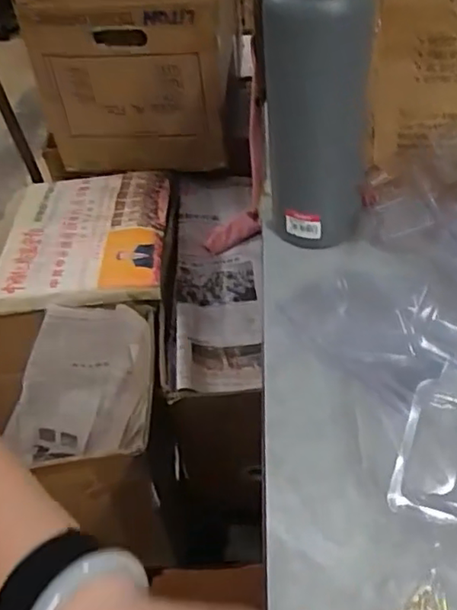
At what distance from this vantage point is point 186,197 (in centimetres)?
122.0

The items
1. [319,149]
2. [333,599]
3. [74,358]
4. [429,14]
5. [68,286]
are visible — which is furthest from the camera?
[74,358]

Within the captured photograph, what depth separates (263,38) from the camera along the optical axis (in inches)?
18.63

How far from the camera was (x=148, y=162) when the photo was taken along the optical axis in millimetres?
1211

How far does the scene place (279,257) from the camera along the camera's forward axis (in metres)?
0.550

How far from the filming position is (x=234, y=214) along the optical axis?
1.186m

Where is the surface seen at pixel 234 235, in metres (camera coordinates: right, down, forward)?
(0.013, -0.135, 1.154)

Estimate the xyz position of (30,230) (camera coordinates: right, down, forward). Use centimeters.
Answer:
(-35.3, -13.5, 110.7)

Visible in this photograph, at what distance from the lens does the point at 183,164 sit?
1197mm

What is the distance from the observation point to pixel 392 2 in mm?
477

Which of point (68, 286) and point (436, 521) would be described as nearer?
point (436, 521)

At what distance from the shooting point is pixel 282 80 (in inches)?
20.26

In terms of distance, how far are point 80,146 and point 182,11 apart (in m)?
0.342

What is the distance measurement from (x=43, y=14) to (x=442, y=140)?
798 millimetres

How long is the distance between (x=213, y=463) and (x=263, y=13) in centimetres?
73.4

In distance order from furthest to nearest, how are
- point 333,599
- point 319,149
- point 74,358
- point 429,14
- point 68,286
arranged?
1. point 74,358
2. point 68,286
3. point 319,149
4. point 429,14
5. point 333,599

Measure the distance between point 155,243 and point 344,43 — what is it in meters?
0.660

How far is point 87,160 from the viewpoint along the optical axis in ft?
4.019

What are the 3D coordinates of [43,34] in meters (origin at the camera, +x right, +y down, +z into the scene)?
(-0.321, -0.475, 1.064)

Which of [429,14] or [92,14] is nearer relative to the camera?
[429,14]

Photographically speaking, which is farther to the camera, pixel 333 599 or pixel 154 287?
pixel 154 287

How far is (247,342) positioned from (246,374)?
0.253 feet

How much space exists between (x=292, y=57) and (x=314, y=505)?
0.346 m
